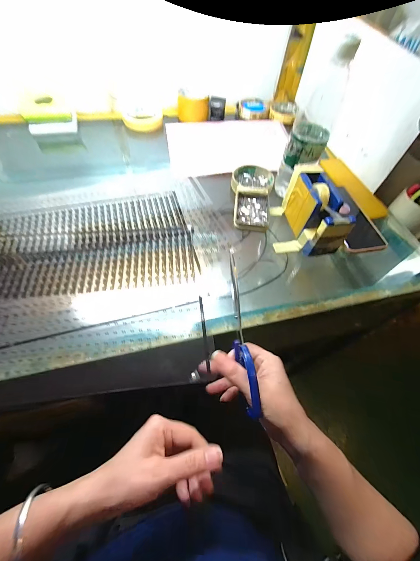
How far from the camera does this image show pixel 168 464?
214 mm

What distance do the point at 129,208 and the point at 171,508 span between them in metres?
0.46

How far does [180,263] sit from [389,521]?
0.36 m

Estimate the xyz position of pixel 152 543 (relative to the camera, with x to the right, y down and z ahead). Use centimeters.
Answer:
(-7.5, 34.4, 31.3)

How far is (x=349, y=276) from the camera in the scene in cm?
56.7

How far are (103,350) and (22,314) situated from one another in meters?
0.11

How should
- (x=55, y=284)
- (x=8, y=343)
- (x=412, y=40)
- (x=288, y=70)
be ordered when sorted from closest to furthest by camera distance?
(x=8, y=343), (x=55, y=284), (x=412, y=40), (x=288, y=70)

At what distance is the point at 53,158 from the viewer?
62.0 centimetres

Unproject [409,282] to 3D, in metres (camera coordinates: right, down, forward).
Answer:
(0.312, 0.003, 0.372)

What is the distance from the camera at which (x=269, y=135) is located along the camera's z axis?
591 millimetres

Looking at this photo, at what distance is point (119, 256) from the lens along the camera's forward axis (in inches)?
14.11

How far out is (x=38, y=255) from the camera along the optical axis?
0.35 metres

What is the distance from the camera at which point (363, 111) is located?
18.21 inches

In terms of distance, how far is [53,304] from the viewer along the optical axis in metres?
0.31

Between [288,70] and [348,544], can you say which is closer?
[348,544]

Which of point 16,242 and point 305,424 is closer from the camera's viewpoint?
point 305,424

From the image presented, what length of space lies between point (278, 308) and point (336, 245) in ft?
0.42

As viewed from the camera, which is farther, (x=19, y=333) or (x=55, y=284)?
(x=55, y=284)

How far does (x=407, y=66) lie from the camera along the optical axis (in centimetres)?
37.0

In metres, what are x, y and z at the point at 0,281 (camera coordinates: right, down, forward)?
(-0.278, 0.001, 0.317)

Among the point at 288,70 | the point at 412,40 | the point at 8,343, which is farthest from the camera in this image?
the point at 288,70

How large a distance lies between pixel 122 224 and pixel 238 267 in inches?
10.86

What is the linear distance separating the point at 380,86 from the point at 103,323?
0.60 metres
